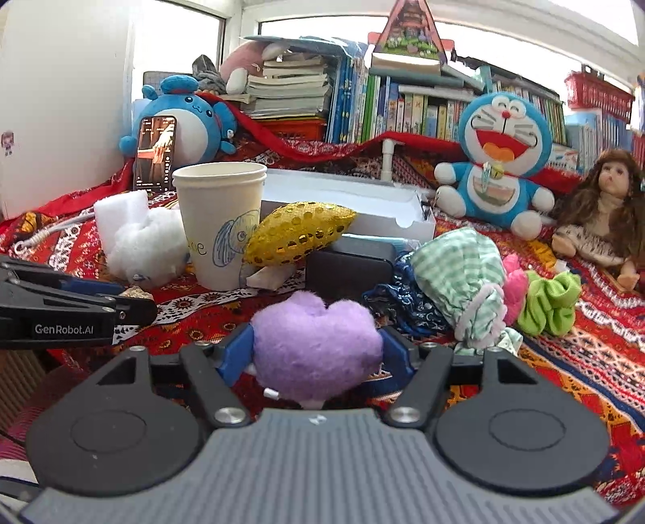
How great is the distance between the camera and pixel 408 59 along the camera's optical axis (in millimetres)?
557

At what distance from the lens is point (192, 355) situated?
83mm

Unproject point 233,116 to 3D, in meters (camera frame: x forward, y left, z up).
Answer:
(0.598, 0.189, 0.312)

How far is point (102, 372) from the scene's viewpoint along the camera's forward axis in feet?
0.212

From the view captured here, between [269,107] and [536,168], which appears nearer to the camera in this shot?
[536,168]

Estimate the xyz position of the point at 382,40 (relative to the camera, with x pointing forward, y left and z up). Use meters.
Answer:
(0.580, -0.156, 0.527)

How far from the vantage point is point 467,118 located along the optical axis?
42.7 centimetres

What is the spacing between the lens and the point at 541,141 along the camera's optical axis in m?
0.353

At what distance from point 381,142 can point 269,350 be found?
0.563m

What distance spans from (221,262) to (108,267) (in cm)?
11.3

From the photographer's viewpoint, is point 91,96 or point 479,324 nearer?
point 479,324

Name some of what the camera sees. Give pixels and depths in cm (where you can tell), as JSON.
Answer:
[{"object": "white open box", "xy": [355, 202]}, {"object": "purple plush heart", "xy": [317, 347], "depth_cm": 11.8}]

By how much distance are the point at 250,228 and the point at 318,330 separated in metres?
0.129

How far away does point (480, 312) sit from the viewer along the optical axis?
0.156 meters

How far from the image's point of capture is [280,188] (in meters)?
0.537

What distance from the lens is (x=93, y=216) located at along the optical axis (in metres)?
0.376

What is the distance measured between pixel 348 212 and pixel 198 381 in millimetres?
166

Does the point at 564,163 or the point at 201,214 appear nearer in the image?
the point at 201,214
